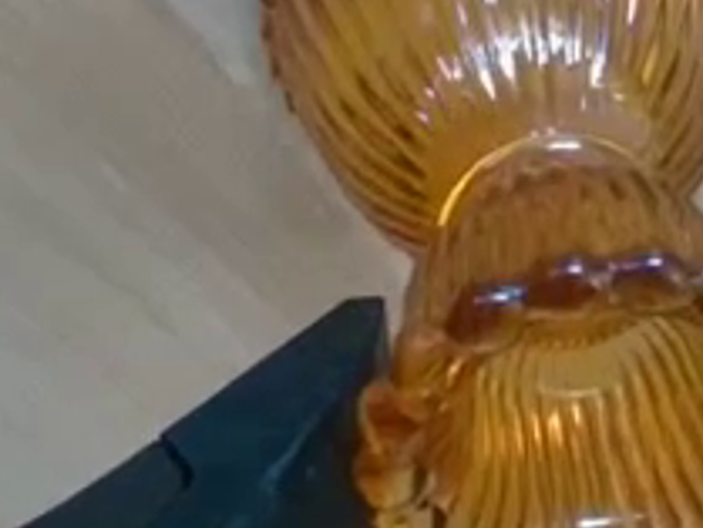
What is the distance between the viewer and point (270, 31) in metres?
0.148

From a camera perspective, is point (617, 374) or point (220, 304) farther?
point (220, 304)

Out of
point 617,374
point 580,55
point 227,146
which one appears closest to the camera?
point 617,374

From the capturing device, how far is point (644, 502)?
0.094 meters

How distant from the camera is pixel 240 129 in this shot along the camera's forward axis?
0.175 meters

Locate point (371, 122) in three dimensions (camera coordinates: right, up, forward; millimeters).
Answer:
(3, 17, 127)

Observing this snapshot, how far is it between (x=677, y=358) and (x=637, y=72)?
0.039 m

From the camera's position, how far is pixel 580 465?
96 millimetres

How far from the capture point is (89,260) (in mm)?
191

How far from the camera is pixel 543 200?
0.099 m

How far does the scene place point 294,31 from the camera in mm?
140

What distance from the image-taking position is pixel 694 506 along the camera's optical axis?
92 mm

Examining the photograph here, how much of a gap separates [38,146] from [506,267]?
0.110 metres

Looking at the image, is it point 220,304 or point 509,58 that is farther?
point 220,304

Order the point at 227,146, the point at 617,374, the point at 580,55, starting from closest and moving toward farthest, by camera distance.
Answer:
1. the point at 617,374
2. the point at 580,55
3. the point at 227,146

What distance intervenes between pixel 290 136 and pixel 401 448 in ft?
0.309

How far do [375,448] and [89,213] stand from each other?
0.358ft

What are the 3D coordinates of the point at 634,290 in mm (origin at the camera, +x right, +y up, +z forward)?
(22, -2, 83)

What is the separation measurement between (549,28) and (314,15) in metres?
0.032

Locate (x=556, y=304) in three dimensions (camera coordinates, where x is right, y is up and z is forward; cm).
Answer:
(1.6, -0.3, 8.4)

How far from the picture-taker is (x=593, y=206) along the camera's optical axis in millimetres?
95

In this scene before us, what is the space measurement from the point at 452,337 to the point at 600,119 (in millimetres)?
42
